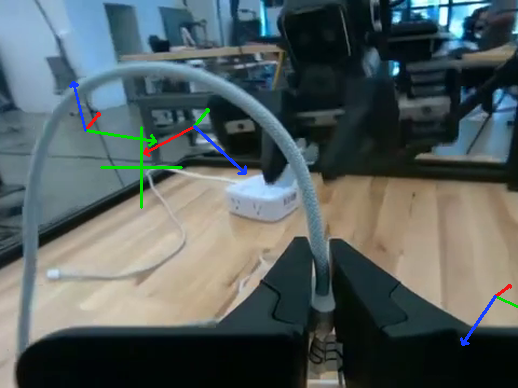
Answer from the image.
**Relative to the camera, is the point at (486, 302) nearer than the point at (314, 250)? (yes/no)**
no

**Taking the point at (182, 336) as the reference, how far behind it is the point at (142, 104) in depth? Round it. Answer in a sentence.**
The point at (142, 104) sits 265 centimetres further back.

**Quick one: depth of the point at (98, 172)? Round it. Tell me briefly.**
332 centimetres from the camera.

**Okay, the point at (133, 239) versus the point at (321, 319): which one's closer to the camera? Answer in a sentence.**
That's the point at (321, 319).

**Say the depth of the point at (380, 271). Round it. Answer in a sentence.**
I'd estimate 8 centimetres.

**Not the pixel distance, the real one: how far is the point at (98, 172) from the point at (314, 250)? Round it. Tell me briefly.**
About 355 centimetres apart.

